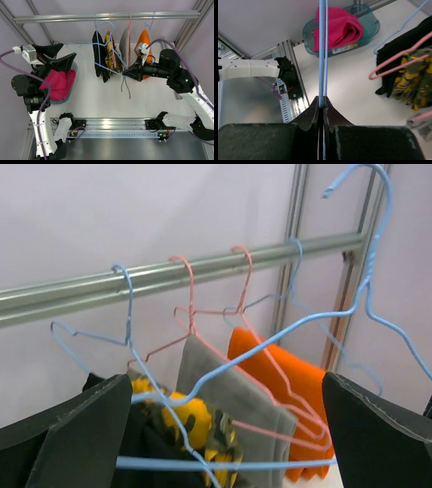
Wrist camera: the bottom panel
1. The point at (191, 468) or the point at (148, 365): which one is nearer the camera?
The point at (191, 468).
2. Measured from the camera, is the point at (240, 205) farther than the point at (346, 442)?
Yes.
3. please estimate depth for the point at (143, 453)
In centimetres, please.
45.9 cm.
